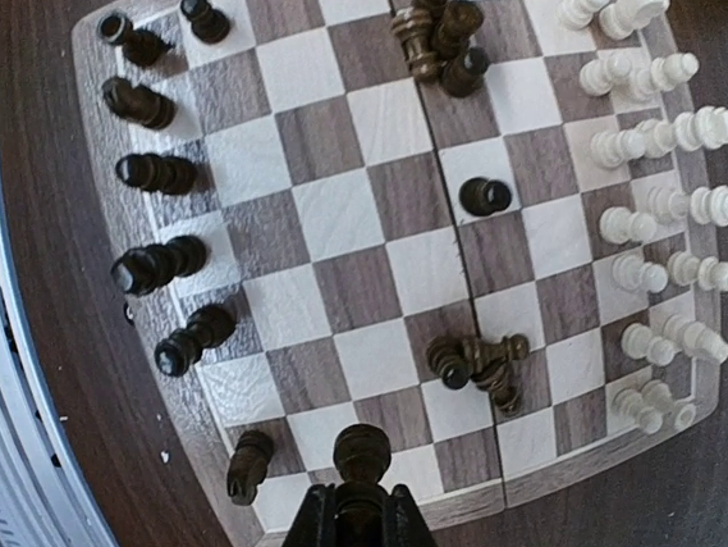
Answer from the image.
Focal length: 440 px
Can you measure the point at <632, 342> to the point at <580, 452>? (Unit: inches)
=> 2.4 inches
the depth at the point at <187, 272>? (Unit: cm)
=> 15.6 centimetres
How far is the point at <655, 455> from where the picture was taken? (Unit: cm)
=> 22.1 centimetres
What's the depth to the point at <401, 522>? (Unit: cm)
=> 7.4 centimetres
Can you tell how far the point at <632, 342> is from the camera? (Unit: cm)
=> 17.3 centimetres
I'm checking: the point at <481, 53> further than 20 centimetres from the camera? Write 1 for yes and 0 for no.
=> 0
